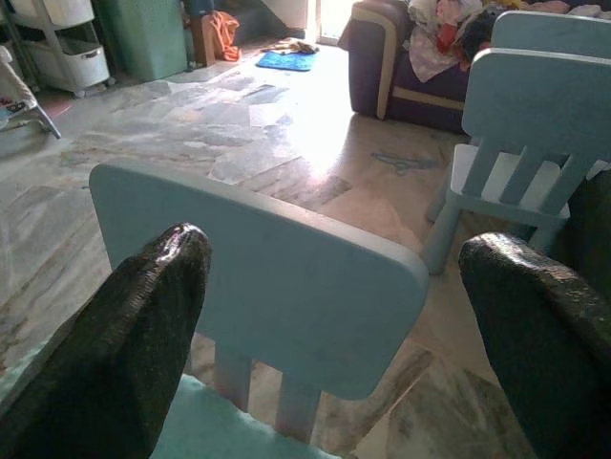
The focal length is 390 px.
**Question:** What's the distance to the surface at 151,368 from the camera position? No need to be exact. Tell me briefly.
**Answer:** Roughly 7 centimetres from the viewpoint.

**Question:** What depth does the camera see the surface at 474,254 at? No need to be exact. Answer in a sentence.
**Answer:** The depth is 10 centimetres.

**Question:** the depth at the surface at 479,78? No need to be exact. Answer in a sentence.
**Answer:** I'd say 80 centimetres.

